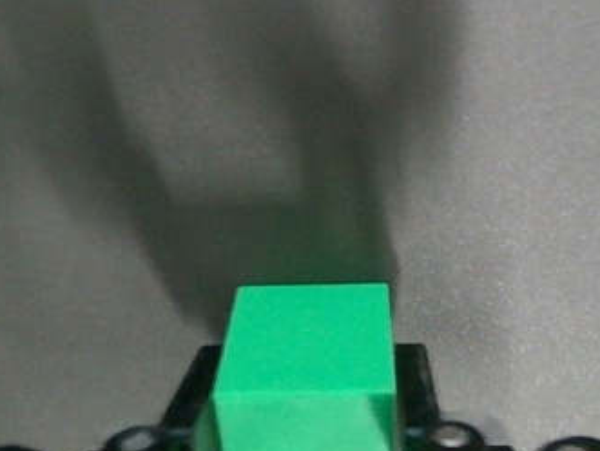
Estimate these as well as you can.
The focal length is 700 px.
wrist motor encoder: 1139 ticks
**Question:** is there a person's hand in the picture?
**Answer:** no, there isn't

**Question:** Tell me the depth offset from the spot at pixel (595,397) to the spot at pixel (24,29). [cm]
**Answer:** -4.0

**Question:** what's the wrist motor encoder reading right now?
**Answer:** 1139 ticks

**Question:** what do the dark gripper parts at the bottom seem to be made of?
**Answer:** probably black plastic

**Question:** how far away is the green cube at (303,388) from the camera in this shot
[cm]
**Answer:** 13.5

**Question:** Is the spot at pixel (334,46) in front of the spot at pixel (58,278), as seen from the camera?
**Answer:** yep

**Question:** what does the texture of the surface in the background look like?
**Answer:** it's grey with a fine, speckled grain.

